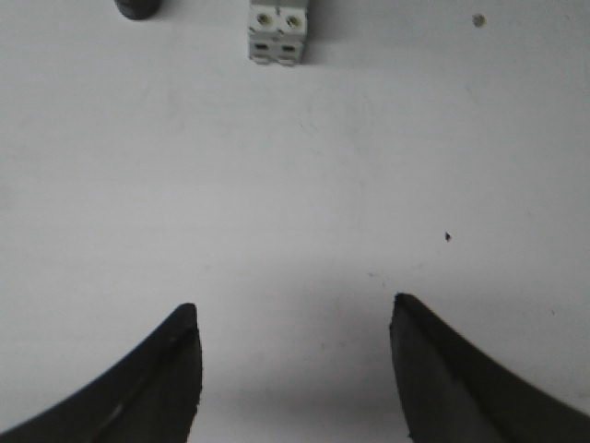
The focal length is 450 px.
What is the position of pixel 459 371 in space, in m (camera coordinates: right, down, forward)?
(0.029, 0.028, 0.079)

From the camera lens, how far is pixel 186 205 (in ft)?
0.981

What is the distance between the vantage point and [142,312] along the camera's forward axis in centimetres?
28.5

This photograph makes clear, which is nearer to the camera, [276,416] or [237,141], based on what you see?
[276,416]

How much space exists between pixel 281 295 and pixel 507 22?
0.262 meters

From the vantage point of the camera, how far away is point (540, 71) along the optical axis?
0.337 metres

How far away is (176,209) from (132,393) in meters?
0.231

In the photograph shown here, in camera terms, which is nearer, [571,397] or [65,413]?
[65,413]

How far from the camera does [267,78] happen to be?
319mm

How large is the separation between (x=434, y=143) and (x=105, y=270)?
0.236 metres

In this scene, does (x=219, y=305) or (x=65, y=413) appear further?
(x=219, y=305)

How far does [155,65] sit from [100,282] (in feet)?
0.489

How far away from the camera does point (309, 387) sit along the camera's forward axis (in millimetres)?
286

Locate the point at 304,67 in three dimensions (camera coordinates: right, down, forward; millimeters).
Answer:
(9, -101, 322)

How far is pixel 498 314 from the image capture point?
0.303m

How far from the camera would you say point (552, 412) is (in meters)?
0.066

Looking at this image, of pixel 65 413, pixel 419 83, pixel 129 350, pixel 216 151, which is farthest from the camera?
pixel 419 83

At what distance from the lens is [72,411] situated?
70 millimetres

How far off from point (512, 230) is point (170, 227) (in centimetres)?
23.1

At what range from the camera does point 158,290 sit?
28.8cm

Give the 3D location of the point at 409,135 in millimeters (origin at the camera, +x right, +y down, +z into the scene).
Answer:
(83, -53, 320)

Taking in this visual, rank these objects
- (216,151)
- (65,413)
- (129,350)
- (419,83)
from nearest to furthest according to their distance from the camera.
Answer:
1. (65,413)
2. (129,350)
3. (216,151)
4. (419,83)
